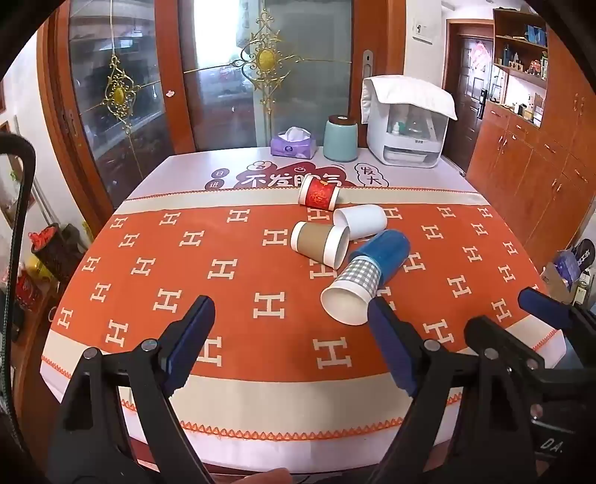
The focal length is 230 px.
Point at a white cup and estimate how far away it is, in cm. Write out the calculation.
Position in the image: (365, 220)
Edges: (357, 205), (362, 237)
Size in pixels = sqrt((362 - 357)^2 + (237 - 205)^2) = 32 px
True size: about 6.2 cm
Depth = focal length * true size / size in pixels = 230 * 6.2 / 32 = 44.6 cm
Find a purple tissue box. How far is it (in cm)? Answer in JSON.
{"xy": [305, 148], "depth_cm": 69.2}
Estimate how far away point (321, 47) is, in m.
0.59
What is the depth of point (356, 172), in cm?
65.2
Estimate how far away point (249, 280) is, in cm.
37.1
